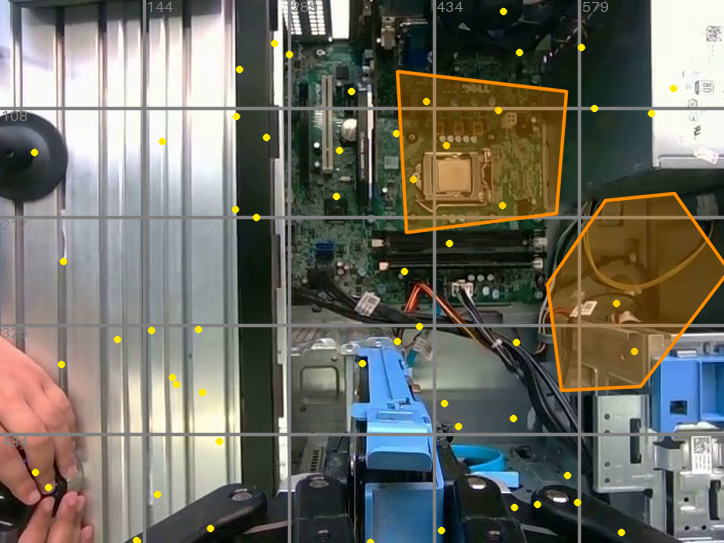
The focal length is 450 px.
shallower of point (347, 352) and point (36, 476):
point (347, 352)
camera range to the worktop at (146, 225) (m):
0.42
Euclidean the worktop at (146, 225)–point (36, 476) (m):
0.23
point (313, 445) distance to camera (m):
0.42
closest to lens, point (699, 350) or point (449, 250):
point (699, 350)
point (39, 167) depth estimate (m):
0.41
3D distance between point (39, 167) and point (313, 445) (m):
0.36
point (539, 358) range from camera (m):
0.39
